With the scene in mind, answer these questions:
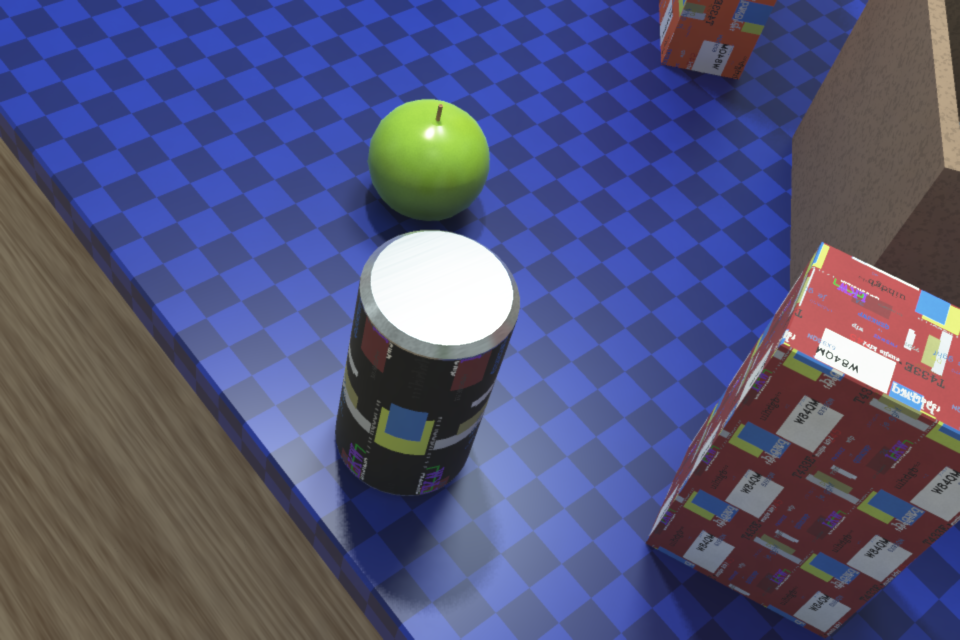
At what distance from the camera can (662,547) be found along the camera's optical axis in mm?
550

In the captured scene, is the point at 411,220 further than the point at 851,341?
Yes

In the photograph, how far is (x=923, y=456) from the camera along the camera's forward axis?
43.0 cm

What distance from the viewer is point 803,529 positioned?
0.492m

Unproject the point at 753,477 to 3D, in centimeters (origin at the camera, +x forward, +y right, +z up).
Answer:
(48.3, 11.4, -6.6)

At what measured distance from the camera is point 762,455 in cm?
47.0

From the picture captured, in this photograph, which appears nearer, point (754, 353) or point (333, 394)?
point (754, 353)

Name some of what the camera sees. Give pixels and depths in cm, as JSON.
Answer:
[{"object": "can", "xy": [422, 359], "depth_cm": 45.2}]

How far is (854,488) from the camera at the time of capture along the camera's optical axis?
459 mm

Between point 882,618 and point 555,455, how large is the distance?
0.174 metres

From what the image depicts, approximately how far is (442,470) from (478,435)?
0.155 feet

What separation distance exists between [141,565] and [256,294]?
69.3cm

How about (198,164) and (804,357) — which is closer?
(804,357)

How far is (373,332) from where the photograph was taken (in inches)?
18.04

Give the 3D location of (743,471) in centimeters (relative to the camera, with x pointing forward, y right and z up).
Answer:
(48.3, 11.0, -6.3)

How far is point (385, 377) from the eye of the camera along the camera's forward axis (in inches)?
18.55

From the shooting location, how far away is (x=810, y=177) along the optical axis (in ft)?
2.259

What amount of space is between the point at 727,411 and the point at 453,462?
12.7 centimetres
